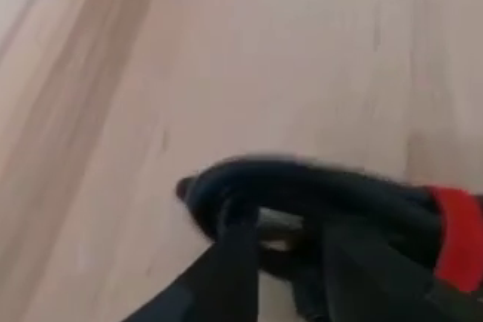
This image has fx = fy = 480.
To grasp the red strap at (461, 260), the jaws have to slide right.
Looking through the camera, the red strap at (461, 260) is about 11cm away.
